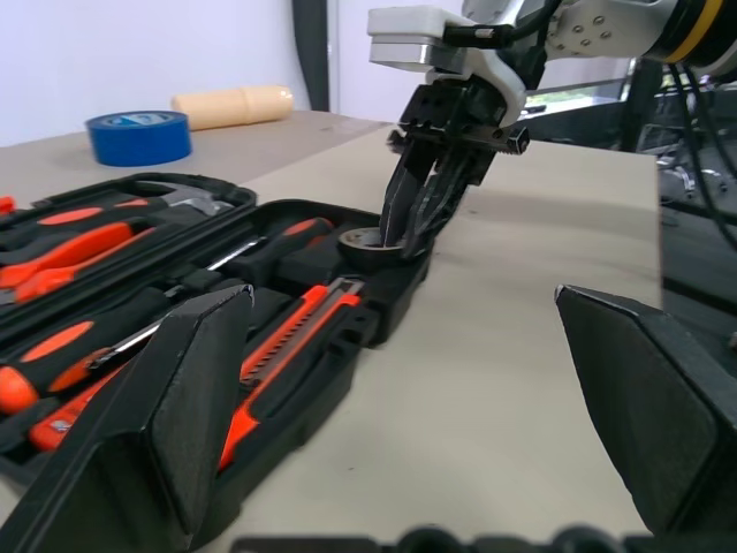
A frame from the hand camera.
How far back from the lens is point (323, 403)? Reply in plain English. Point (323, 403) appears at a camera distance of 0.184m.
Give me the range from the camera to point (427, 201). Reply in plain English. The distance from the camera to point (427, 201) is 0.260m.
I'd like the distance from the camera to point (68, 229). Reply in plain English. In camera coordinates, point (68, 229) has a depth of 0.292m.
